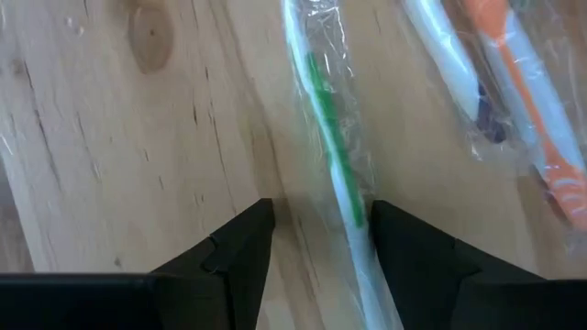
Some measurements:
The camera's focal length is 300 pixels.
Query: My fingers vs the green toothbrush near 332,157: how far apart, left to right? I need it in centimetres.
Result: Right: 0.3 cm
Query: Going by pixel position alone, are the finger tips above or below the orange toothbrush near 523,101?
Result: Below
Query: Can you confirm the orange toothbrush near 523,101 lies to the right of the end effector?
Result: Yes
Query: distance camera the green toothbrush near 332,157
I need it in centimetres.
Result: About 10.5 cm
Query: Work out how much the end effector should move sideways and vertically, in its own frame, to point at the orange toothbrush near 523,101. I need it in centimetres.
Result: Right: 7.1 cm, up: 4.2 cm
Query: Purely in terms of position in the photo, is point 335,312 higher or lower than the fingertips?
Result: Lower
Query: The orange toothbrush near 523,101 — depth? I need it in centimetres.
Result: About 10.4 cm
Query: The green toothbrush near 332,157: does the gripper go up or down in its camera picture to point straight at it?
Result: Up
